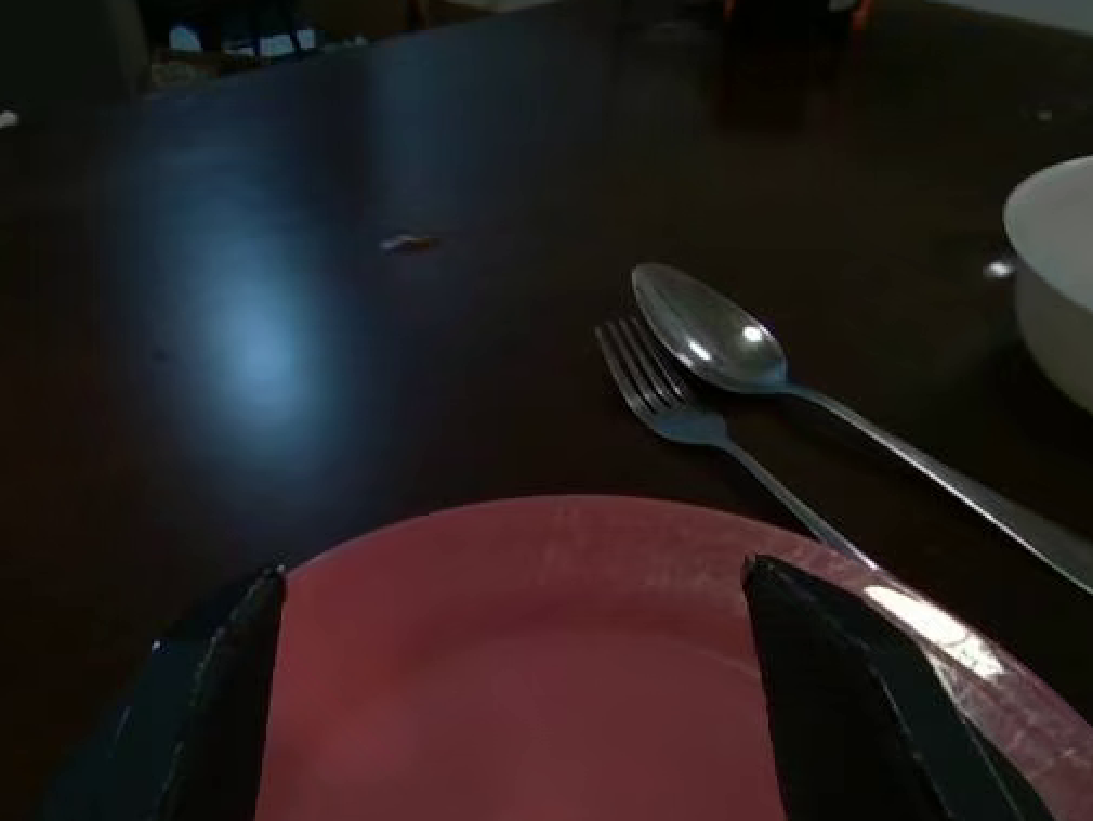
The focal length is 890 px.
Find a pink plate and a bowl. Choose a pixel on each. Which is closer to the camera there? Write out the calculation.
Pink plate: pixel (522, 800), depth ~ 18.2 cm
Bowl: pixel (1065, 209), depth ~ 29.0 cm
Comparison: 18.2 < 29.0
Closer: pink plate
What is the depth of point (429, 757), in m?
0.188
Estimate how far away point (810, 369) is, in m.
0.310
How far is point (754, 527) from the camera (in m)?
0.218
